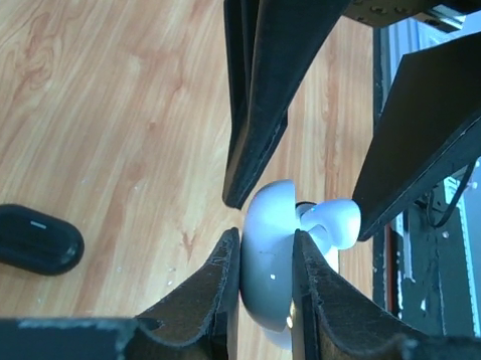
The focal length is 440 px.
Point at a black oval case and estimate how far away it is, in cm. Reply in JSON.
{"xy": [25, 238], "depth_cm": 28.0}
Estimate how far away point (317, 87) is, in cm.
53.7
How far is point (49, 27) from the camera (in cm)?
37.6
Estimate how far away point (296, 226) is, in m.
0.15
